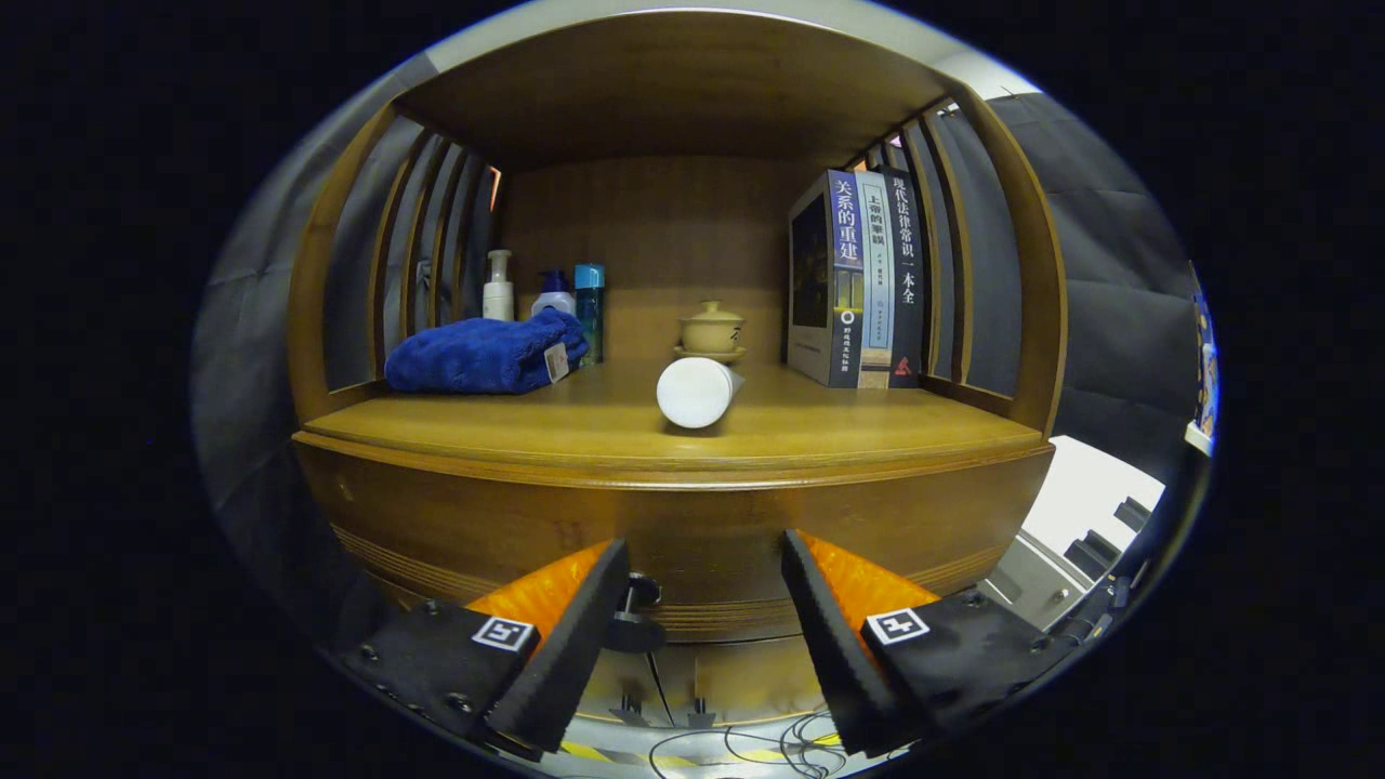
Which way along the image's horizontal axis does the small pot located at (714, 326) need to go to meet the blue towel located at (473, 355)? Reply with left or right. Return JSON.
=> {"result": "left"}
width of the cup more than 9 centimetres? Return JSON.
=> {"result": false}
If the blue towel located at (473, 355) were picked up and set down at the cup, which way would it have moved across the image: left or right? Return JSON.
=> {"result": "right"}
